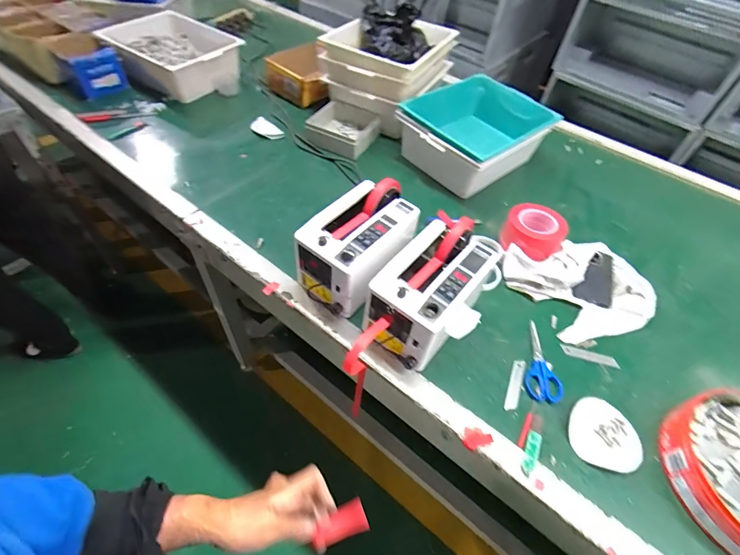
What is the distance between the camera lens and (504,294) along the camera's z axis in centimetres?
79.2

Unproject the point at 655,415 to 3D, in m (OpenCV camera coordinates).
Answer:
(0.483, 0.234, 0.645)

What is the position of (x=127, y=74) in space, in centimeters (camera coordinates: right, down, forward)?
(-68.1, -57.0, 107.1)

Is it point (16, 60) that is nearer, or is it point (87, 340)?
point (16, 60)

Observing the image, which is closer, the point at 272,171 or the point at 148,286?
the point at 272,171

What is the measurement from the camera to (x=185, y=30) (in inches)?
46.05

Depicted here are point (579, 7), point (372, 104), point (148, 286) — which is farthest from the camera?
point (148, 286)

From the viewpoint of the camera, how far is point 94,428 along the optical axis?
1.338 metres

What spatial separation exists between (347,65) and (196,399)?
49.53 inches

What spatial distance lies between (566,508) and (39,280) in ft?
5.955

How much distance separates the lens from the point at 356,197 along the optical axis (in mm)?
729

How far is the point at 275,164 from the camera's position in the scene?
3.354ft

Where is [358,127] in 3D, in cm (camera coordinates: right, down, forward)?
(-3.3, -44.1, 111.8)

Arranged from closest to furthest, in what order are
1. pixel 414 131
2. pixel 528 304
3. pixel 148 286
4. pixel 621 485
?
pixel 621 485, pixel 528 304, pixel 414 131, pixel 148 286

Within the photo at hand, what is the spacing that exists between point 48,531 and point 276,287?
1.575ft

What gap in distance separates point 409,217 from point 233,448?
1170 mm

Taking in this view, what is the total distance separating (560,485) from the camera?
1.838ft

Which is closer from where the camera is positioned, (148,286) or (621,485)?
(621,485)

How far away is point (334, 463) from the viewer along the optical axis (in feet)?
4.447

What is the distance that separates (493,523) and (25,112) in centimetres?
168.7

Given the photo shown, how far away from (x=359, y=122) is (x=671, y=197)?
0.862 metres

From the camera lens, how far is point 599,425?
623 millimetres

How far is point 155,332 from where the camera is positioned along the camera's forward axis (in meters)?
1.548
